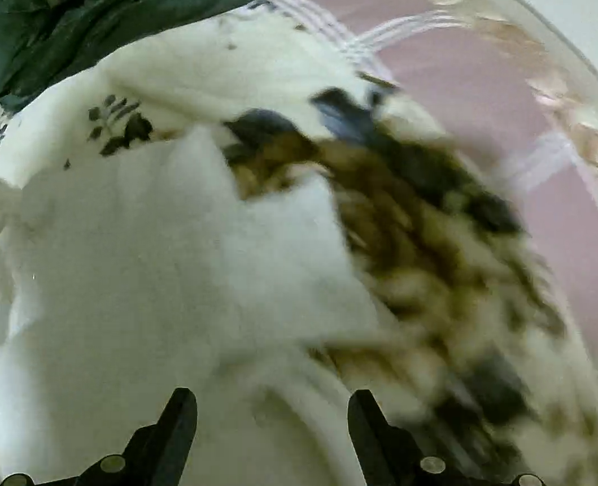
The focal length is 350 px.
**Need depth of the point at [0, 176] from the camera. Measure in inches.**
approx. 13 in

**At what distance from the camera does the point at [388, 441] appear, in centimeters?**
approx. 8 cm

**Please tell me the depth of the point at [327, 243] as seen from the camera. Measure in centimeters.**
approx. 22 cm

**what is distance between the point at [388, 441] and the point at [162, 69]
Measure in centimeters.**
approx. 35 cm

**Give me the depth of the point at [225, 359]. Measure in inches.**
approx. 8 in

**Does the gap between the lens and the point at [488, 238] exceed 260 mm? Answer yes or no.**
no

